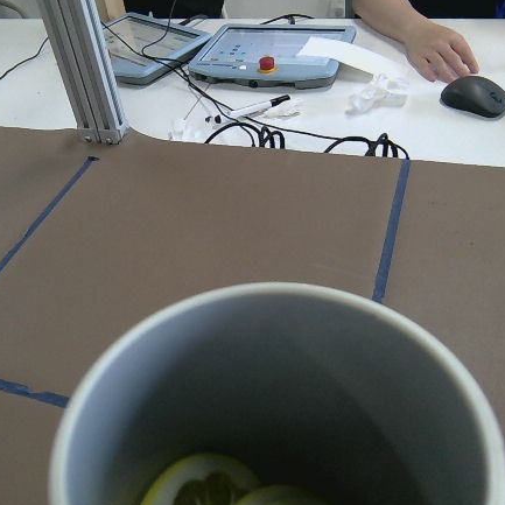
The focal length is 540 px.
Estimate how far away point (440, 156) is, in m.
0.803
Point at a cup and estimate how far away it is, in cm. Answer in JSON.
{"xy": [308, 383], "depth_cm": 14.8}
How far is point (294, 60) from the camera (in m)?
1.025
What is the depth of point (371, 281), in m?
0.510
